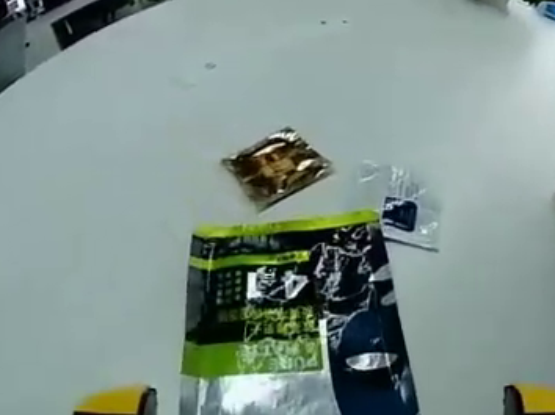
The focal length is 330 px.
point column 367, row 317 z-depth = 16 centimetres
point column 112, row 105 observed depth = 36 centimetres
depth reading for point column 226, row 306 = 17 centimetres
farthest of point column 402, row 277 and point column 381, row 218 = point column 381, row 218
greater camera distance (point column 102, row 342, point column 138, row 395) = point column 102, row 342
